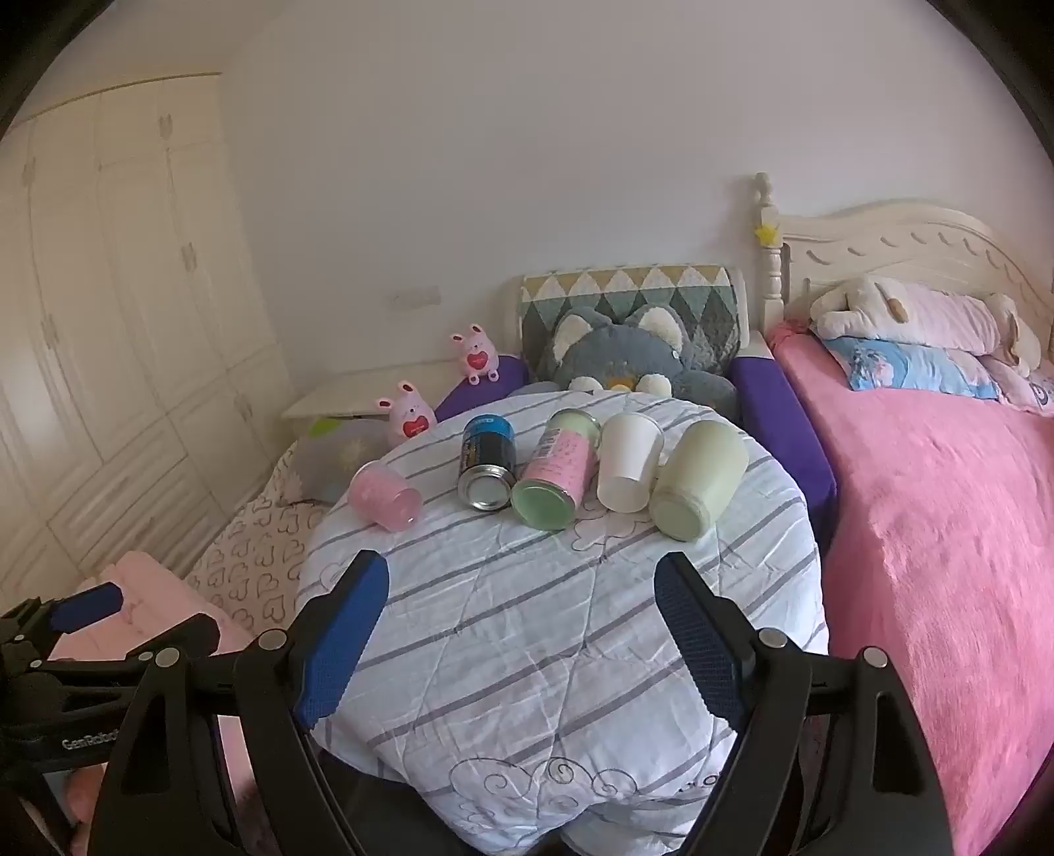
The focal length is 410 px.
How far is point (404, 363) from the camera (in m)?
1.698
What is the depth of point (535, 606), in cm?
31.9
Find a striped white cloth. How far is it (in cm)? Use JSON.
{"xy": [521, 681], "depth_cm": 26.2}
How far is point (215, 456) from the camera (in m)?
1.531
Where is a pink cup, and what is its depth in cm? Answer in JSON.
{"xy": [382, 498], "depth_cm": 41.2}
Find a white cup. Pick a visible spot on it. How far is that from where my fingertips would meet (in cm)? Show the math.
Where the fingertips would meet: at (524, 564), depth ≈ 12.9 cm
White cup: at (631, 438), depth ≈ 39.3 cm
Forward = object depth - fingertip depth = 39.3 - 12.9 = 26.4 cm
Right of the fingertips ≈ 10.8 cm
Down from the fingertips ≈ -5.0 cm
Total distance = √(forward² + right² + down²) = √(26.4² + 10.8² + (-5.0)²) = 29.0 cm
